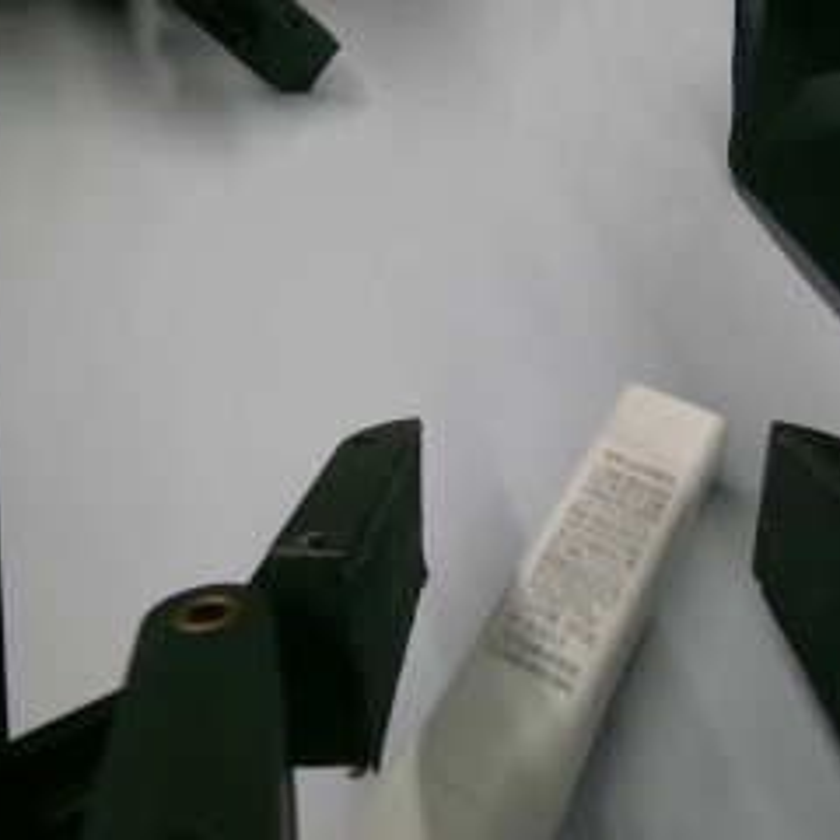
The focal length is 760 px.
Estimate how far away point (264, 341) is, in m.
0.170
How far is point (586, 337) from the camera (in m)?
0.164
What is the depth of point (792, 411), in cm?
15.0
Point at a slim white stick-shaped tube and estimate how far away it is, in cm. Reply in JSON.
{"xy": [477, 782], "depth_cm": 9.7}
